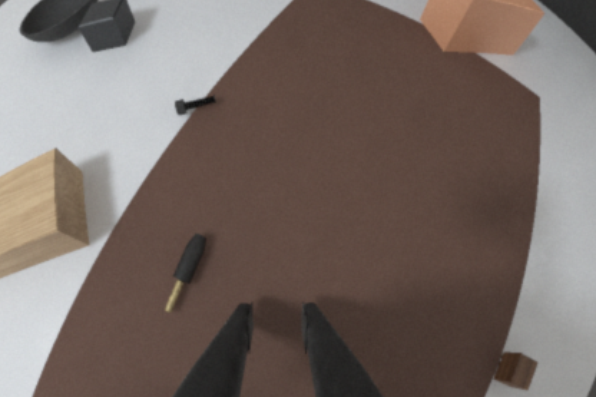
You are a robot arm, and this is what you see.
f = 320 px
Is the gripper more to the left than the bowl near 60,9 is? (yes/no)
No
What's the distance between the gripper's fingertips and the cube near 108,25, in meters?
My estimate: 0.240 m.
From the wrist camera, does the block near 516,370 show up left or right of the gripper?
My answer: right.
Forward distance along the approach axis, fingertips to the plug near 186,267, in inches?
The plug near 186,267: 0.4 in.
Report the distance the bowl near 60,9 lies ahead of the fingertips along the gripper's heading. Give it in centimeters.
12.0 cm ahead.
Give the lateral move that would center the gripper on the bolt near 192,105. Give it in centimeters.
Looks like 5.4 cm left.
